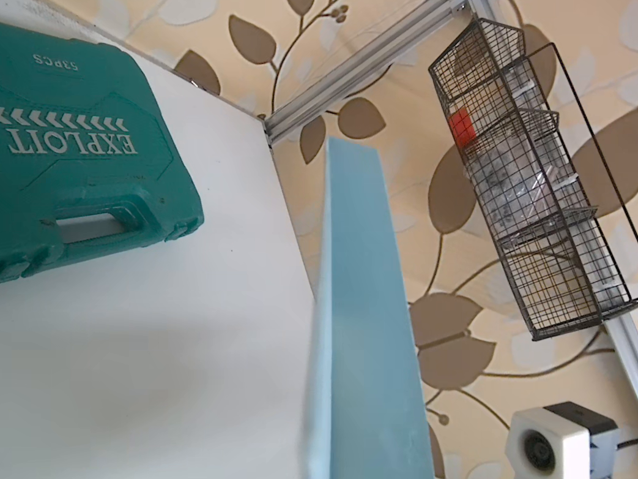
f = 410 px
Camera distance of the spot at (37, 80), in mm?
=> 352 millimetres
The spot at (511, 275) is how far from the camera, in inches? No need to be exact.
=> 20 inches
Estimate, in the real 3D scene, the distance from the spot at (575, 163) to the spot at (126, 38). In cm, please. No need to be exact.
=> 64 centimetres
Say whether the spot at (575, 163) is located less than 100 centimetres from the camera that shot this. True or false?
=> true
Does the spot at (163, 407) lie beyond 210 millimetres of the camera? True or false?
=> true
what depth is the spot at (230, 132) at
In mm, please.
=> 680 millimetres
